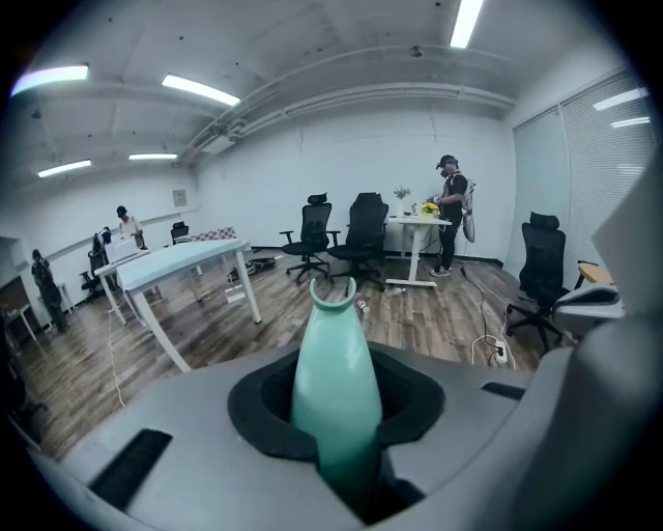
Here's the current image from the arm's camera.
Question: Please tell me the depth of the person near [452, 202] as seen from the camera. A rough figure will do. Write numbers in words.
Answer: One hundred fifty-four centimetres.

Question: If I'm looking through this camera, how far away is the white desk near [414, 222]? A rough figure will do. Write numbers in words.
Answer: One hundred thirty-six centimetres.

Question: What distance separates pixel [423, 273] from the camera? A rough figure will do. Write numbers in words.
Answer: Two hundred four centimetres.

